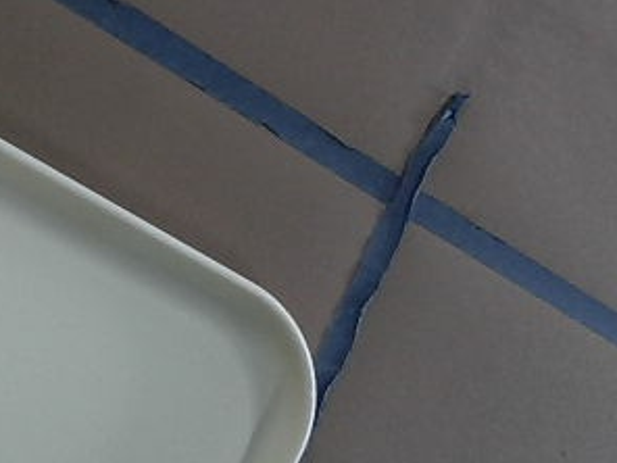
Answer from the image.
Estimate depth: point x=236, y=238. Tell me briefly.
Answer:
27.3 cm from the camera.
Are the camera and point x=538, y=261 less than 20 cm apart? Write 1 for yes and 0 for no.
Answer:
0
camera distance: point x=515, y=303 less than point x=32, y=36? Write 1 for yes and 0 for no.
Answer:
0
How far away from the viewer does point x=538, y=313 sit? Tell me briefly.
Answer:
31.3 cm, roughly.
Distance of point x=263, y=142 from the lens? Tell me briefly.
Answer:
Maybe 27.7 cm.
